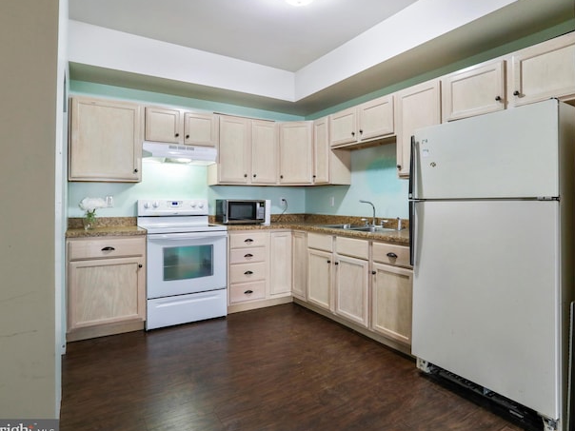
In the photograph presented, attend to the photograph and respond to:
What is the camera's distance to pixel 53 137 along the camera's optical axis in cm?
107

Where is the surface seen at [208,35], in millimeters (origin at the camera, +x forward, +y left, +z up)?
(3140, 742, 1702)

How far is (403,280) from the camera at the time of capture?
97.6 inches

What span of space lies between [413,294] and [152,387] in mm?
1813

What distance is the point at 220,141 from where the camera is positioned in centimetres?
375

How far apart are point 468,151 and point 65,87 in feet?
8.95

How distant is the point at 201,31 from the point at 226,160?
4.22 ft

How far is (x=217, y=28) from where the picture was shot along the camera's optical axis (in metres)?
2.99

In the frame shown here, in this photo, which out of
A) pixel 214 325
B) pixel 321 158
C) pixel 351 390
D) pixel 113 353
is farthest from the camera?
pixel 321 158

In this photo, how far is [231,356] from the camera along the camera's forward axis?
2536mm

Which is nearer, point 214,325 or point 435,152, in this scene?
point 435,152

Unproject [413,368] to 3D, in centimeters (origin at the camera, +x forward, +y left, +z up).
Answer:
(235, -89, -108)

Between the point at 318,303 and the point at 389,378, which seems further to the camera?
the point at 318,303

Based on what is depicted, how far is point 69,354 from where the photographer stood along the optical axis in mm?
2580

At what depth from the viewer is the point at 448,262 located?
206 cm

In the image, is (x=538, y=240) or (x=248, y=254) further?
(x=248, y=254)

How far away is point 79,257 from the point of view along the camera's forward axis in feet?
9.15

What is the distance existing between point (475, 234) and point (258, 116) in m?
3.21

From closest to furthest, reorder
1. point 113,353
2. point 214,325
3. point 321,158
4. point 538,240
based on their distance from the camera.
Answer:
1. point 538,240
2. point 113,353
3. point 214,325
4. point 321,158

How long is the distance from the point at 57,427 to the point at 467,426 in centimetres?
185

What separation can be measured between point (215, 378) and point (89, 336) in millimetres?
1422

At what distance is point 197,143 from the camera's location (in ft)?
11.9

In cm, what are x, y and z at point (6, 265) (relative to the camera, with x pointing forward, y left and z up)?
(103, 87, -16)
